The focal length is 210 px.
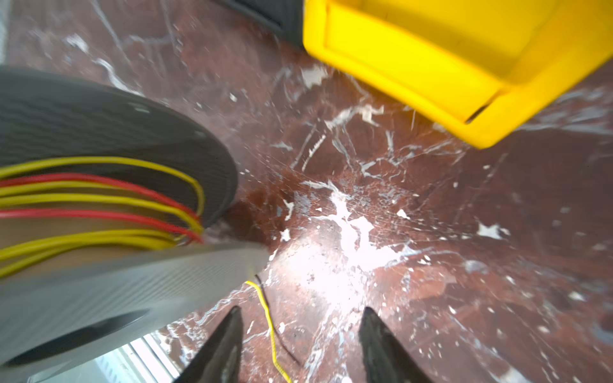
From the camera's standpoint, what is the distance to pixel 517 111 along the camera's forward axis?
0.302 ft

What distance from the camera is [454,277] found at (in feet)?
0.473

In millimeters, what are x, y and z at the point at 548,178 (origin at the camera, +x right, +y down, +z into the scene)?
(142, -8, 123)

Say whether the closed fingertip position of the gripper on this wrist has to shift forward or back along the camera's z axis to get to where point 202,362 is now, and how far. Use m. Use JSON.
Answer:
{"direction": "back", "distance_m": 0.030}

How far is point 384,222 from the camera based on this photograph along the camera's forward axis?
0.158m

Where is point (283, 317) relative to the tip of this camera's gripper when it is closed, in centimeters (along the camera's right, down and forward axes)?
(-1.2, 5.6, 10.3)

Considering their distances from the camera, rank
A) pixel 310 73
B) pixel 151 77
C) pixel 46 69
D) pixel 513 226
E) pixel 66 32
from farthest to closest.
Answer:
pixel 46 69
pixel 66 32
pixel 151 77
pixel 310 73
pixel 513 226

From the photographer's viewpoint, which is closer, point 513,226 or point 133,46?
point 513,226

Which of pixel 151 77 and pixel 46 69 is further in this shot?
pixel 46 69

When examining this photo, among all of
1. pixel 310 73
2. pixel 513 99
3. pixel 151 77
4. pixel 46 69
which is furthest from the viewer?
pixel 46 69

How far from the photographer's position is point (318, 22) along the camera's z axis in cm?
12.2

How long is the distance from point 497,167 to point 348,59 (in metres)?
0.109

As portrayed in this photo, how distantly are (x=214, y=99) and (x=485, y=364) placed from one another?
28.7cm

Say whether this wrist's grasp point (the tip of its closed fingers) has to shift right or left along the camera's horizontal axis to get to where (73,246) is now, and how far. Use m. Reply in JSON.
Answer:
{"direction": "left", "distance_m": 0.091}

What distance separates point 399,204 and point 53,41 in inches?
19.65

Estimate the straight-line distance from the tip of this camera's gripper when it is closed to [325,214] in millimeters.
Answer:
90

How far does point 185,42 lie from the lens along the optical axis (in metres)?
0.217

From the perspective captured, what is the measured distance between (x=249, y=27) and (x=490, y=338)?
28.3cm

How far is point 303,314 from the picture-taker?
18.9 centimetres

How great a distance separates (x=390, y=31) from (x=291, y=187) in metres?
0.117

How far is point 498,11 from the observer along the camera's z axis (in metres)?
0.124

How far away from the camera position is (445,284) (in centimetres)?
14.6

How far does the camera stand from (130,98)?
0.274 feet

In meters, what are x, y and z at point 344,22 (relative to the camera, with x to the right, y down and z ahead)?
(0.025, -0.086, 0.117)

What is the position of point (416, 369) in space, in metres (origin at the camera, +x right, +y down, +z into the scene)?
(0.034, 0.047, 0.061)

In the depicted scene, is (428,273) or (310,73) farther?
(310,73)

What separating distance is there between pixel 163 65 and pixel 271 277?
23.6 cm
